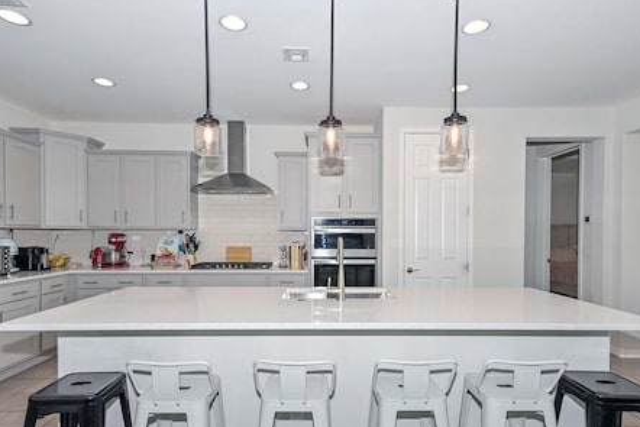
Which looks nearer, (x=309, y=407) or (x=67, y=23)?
(x=309, y=407)

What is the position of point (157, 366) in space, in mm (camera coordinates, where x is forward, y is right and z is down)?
(1736, -684, 647)

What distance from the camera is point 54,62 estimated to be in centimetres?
325

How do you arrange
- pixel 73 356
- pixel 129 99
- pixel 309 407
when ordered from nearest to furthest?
pixel 309 407
pixel 73 356
pixel 129 99

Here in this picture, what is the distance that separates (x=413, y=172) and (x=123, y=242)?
11.4ft

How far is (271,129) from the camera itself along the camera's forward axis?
17.1ft

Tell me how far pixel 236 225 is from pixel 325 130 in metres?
3.00

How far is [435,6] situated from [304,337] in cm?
196

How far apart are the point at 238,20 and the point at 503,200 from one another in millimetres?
3165

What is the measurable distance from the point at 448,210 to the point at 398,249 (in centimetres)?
65

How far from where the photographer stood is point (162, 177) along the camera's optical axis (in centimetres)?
484

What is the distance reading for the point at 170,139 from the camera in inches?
203

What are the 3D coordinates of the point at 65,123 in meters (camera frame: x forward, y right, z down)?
(5.10, -3.04, -1.06)

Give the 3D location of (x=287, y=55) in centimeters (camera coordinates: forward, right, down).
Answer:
(308, -23, -113)

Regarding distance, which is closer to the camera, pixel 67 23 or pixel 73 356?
pixel 73 356

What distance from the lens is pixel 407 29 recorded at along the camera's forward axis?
267 cm

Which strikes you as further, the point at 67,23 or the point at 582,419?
the point at 67,23

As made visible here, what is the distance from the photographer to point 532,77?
3.49 meters

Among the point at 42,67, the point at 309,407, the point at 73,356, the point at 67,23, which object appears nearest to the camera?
the point at 309,407

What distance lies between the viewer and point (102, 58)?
3154 mm

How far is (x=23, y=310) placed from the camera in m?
3.75

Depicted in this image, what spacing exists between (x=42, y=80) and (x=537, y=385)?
13.9ft

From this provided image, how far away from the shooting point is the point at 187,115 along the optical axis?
4687 millimetres
